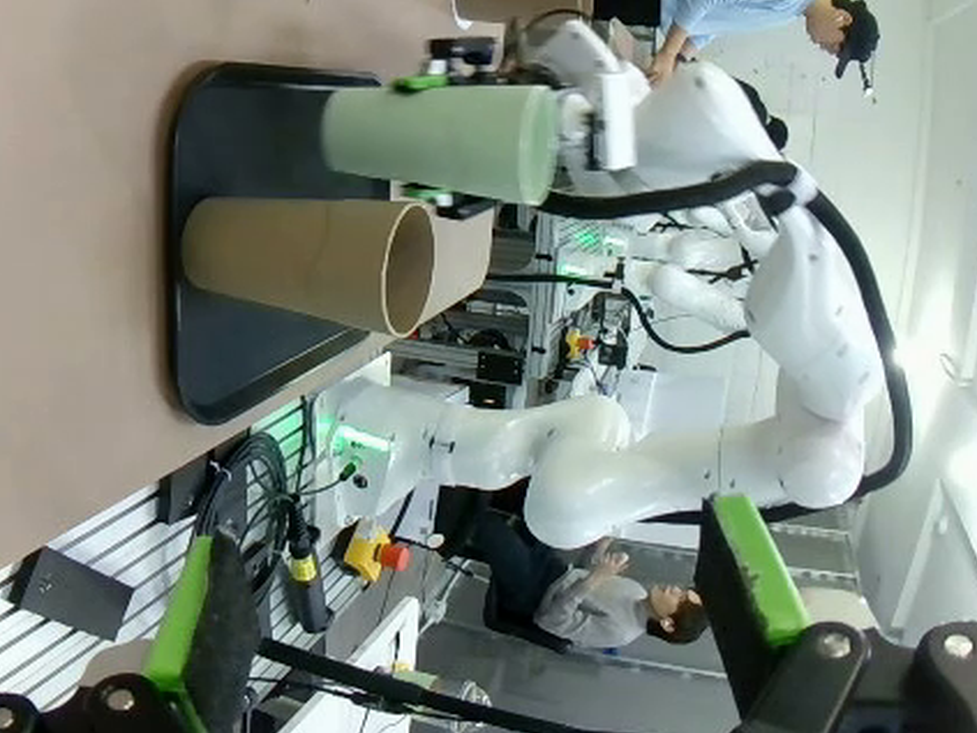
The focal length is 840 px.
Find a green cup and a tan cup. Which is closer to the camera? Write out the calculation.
Green cup: at (481, 142), depth ≈ 56.6 cm
Tan cup: at (338, 262), depth ≈ 50.0 cm
Comparison: 50.0 < 56.6
Answer: tan cup
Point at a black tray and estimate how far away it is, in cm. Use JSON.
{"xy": [245, 130], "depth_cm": 61.0}
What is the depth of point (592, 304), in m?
2.710
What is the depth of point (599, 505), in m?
0.979
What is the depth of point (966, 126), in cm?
387.9
